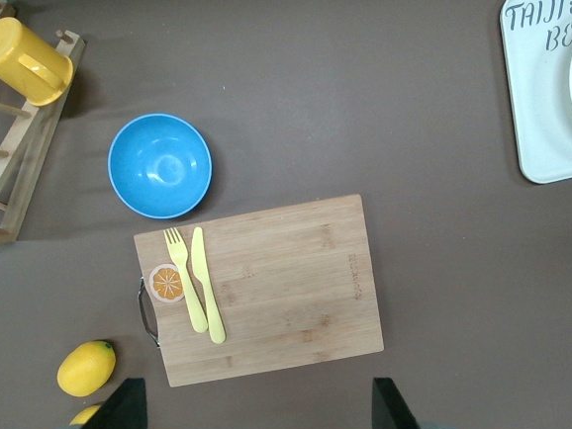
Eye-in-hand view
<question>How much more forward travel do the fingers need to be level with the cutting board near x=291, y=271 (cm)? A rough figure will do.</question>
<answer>About 39 centimeters.</answer>
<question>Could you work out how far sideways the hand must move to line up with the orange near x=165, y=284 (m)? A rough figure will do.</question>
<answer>Just about 0.16 meters left.</answer>
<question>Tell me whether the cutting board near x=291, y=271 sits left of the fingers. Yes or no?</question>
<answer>No</answer>
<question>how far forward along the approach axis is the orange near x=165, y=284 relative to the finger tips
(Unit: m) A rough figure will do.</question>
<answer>0.39 meters.</answer>
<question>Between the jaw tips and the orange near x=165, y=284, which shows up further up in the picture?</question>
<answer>In the picture, the orange near x=165, y=284 appears further up.</answer>
